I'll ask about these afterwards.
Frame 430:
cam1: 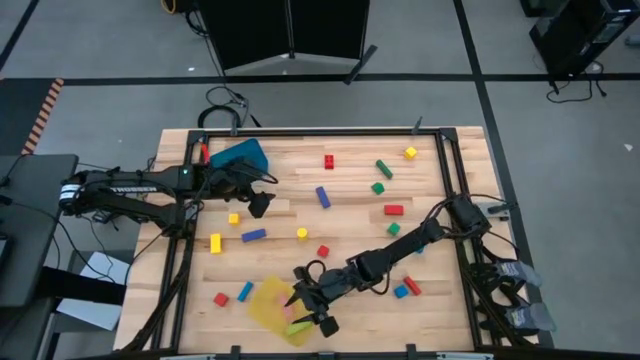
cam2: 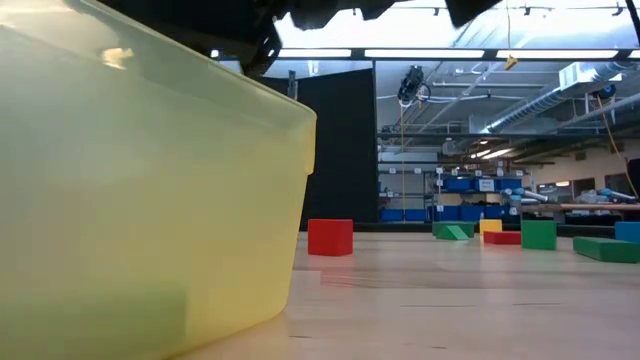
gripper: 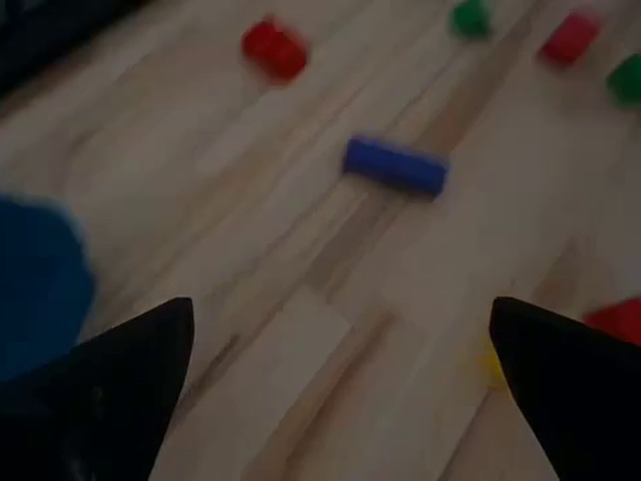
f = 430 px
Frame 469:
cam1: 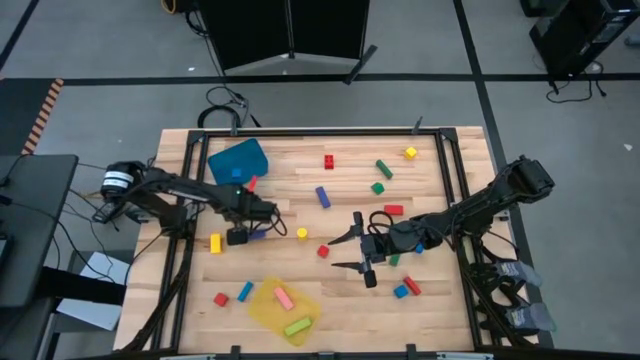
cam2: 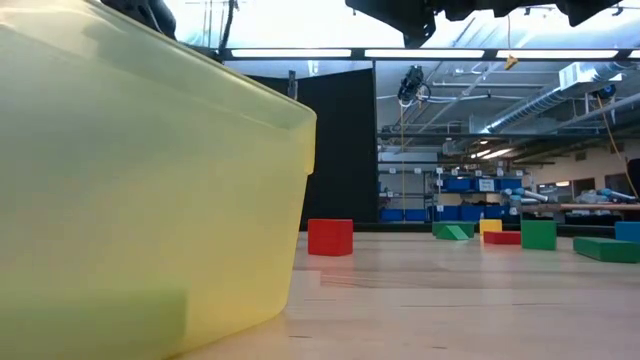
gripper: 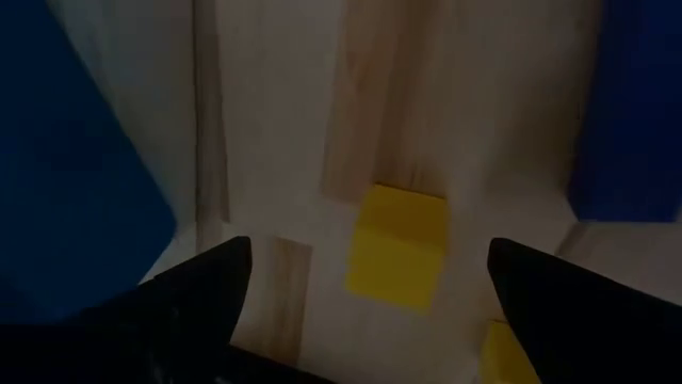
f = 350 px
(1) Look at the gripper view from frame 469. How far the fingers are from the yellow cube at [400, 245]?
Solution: 0.8 cm
